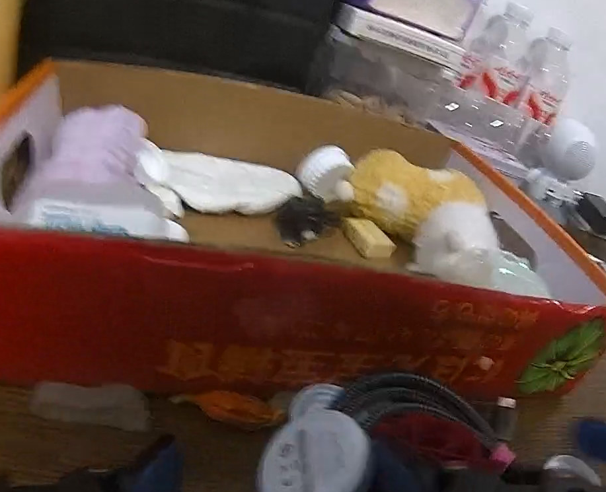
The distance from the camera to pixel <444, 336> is 188 millimetres.
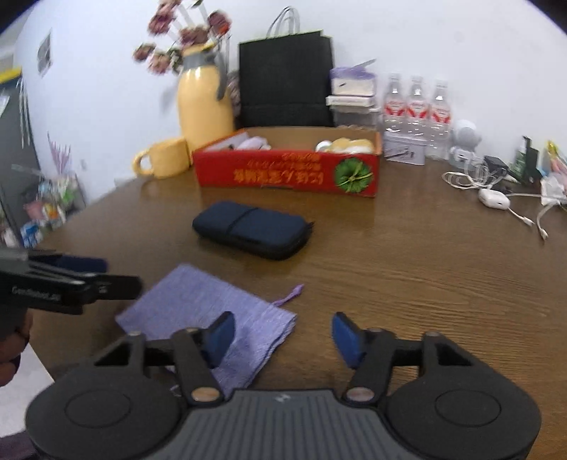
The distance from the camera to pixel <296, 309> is 216 millimetres.
